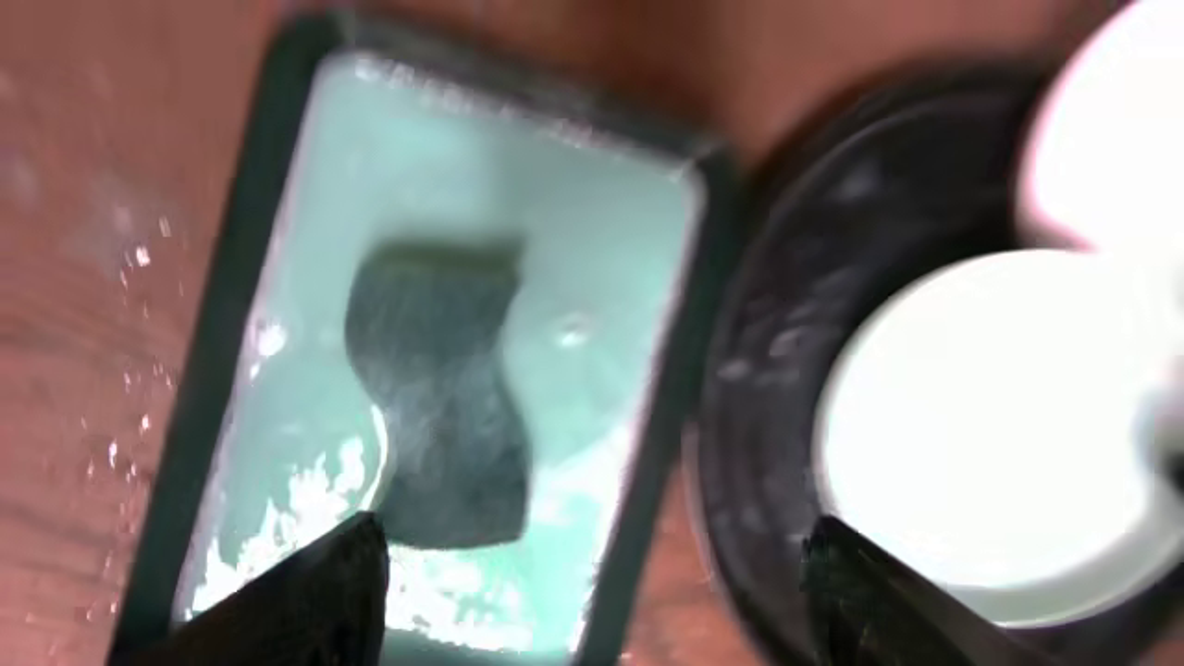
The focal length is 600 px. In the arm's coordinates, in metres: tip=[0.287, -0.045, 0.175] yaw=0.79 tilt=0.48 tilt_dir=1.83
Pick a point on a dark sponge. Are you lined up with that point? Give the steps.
Dark sponge: at (441, 396)
Where the gripper would land: (490, 393)
Offset right in the image ≈ -0.021 m
Offset up in the image ≈ -0.001 m
Image right, in the arm's axes = (cos(yaw), sin(yaw)) = (cos(0.79), sin(0.79)) = (0.704, 0.710)
Image up, in the arm's axes = (-sin(yaw), cos(yaw)) = (-0.710, 0.704)
Move = offset right · image right + offset up · image up = -0.021 · (0.704, 0.710) + (-0.001) · (-0.710, 0.704) = (-0.014, -0.016) m
Goal = tip + move = (0.287, -0.045) + (-0.014, -0.016) = (0.273, -0.061) m
Distance to move = √((-0.014)² + (-0.016)²) = 0.021 m
Lined up (within 0.02 m)? 0.021 ≥ 0.02, so no
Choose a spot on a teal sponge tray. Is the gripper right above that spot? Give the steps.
Teal sponge tray: at (298, 222)
Where the gripper would land: (490, 393)
Offset right in the image ≈ -0.077 m
Offset up in the image ≈ 0.071 m
Image right, in the arm's axes = (cos(yaw), sin(yaw)) = (cos(0.79), sin(0.79)) = (0.704, 0.710)
Image up, in the arm's axes = (-sin(yaw), cos(yaw)) = (-0.710, 0.704)
Move = offset right · image right + offset up · image up = -0.077 · (0.704, 0.710) + 0.071 · (-0.710, 0.704) = (-0.105, -0.005) m
Goal = tip + move = (0.287, -0.045) + (-0.105, -0.005) = (0.182, -0.050) m
Distance to move = √((-0.105)² + (-0.005)²) = 0.105 m
Lined up (within 0.02 m)? 0.105 ≥ 0.02, so no
